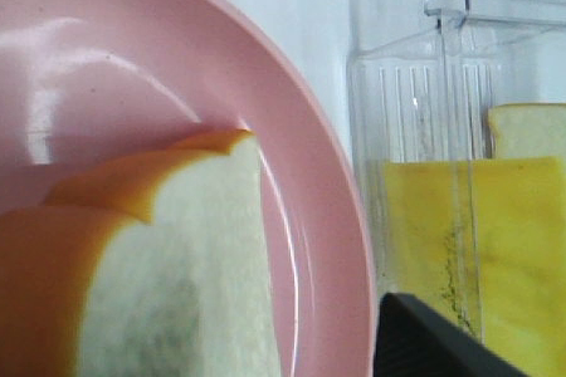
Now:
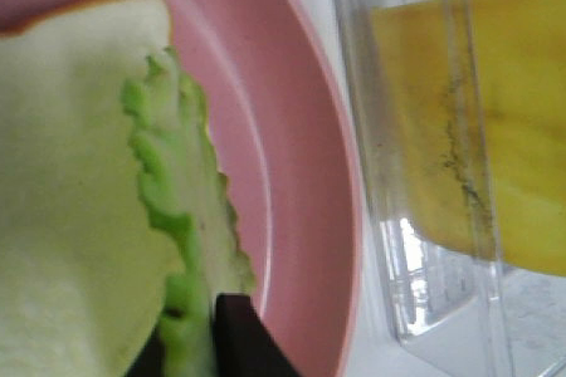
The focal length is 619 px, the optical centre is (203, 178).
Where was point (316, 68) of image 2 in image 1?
[350, 205]
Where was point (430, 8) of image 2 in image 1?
[437, 167]
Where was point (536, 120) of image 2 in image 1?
[523, 266]
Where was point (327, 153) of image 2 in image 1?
[352, 276]
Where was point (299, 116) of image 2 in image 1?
[331, 242]
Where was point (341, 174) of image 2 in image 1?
[363, 295]
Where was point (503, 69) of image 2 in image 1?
[497, 223]
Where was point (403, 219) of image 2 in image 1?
hidden
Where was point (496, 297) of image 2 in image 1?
out of view
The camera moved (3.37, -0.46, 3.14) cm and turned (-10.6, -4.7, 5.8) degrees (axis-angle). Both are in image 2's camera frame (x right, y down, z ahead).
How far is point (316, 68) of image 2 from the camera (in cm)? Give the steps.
Same point in image 1: (350, 205)
Lens distortion: small
Without the rotation = (350, 205) rotated by (10.6, 4.7, -5.8) degrees = (403, 71)
Disparity in x = 403 − 316 = 87 px
Pixels from centre = 403 − 203 = 200 px
Depth = (focal length × move right − pixels from centre × move ahead) / disparity = (619 × 3.37 − 200 × 3.14) / 87 = (2086.03 − 628) / 87 = 1458.03 / 87 = 16.8 cm
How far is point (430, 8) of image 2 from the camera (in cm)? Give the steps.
Same point in image 1: (437, 167)
Lens distortion: small
Without the rotation = (437, 167) rotated by (10.6, 4.7, -5.8) degrees = (495, 20)
Disparity in x = 495 − 430 = 65 px
Pixels from centre = 495 − 203 = 292 px
Depth = (focal length × move right − pixels from centre × move ahead) / disparity = (619 × 3.37 − 292 × 3.14) / 65 = (2086.03 − 916.88) / 65 = 1169.15 / 65 = 18.0 cm
